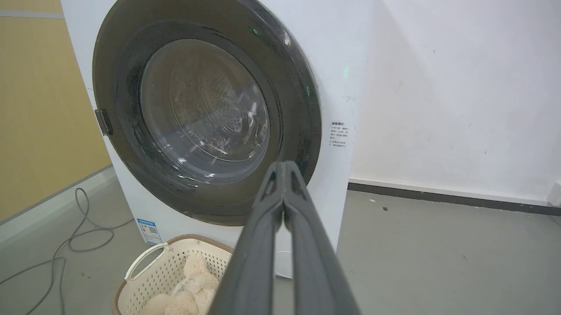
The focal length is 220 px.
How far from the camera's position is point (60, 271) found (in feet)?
2.121

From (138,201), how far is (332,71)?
0.628m

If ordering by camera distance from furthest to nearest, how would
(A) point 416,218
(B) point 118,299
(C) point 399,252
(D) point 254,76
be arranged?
1. (A) point 416,218
2. (C) point 399,252
3. (B) point 118,299
4. (D) point 254,76

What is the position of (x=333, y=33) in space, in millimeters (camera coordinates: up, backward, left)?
(185, -316, -80)

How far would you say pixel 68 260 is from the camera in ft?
2.245

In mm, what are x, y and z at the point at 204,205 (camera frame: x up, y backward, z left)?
(-112, -491, 172)

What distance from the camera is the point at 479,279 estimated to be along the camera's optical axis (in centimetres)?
61.2

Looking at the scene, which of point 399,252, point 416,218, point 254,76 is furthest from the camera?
point 416,218

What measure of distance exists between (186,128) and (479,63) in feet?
2.999

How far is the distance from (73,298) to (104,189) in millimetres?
619

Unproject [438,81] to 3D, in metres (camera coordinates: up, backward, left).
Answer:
(0.258, -0.711, -0.540)

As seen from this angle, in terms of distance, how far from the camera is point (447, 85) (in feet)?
2.328

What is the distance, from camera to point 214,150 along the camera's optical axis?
1.739 feet

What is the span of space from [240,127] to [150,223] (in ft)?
1.443

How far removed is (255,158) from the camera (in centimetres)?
48.4

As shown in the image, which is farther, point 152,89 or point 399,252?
point 399,252

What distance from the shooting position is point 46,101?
0.801m

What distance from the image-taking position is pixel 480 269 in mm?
640

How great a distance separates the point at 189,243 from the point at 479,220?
1077mm

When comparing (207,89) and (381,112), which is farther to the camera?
(381,112)

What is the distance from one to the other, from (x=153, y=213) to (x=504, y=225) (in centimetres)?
126.6

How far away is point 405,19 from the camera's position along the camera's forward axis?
2.160 feet

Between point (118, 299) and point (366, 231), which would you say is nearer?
point (118, 299)
